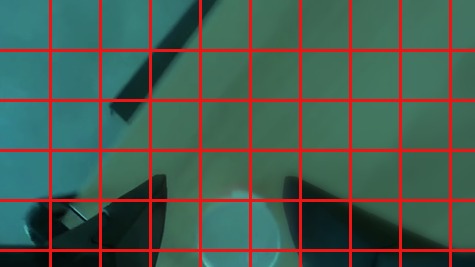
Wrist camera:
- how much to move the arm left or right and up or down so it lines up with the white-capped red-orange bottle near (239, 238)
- Right: 0.1 cm / down: 0.3 cm.
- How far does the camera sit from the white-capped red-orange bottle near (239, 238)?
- Approximately 8.7 cm.
